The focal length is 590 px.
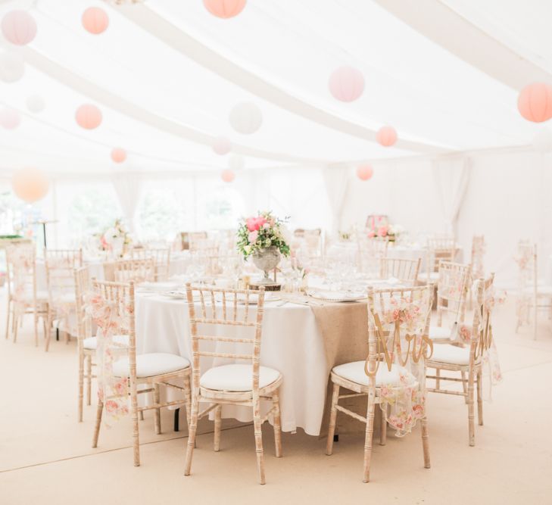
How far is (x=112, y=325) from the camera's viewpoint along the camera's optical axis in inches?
137

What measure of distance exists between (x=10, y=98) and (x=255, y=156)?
4751mm

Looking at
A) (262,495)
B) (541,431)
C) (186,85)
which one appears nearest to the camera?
(262,495)

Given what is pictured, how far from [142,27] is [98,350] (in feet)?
12.9

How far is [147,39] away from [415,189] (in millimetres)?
6881

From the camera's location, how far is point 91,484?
3.09m

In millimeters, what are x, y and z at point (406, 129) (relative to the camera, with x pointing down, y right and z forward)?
(-2076, 2203, 9945)

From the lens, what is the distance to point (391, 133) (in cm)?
780

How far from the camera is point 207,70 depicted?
825cm

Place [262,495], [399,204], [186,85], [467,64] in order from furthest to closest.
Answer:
[399,204] > [186,85] > [467,64] > [262,495]

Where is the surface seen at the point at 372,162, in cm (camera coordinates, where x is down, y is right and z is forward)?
(-203, 218, 1331)

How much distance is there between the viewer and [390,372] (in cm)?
329

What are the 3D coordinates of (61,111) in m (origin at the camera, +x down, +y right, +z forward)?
(-2.53, -3.84, 10.61)

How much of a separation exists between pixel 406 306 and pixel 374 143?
8961 millimetres

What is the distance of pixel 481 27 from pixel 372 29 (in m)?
1.13

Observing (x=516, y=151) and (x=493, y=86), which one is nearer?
(x=493, y=86)

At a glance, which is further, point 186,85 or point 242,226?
point 186,85

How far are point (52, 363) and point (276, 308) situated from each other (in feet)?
10.2

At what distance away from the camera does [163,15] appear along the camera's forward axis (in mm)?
6848

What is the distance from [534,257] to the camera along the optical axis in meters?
6.40

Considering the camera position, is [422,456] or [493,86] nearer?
[422,456]

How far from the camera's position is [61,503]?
289 cm

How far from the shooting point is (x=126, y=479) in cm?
315
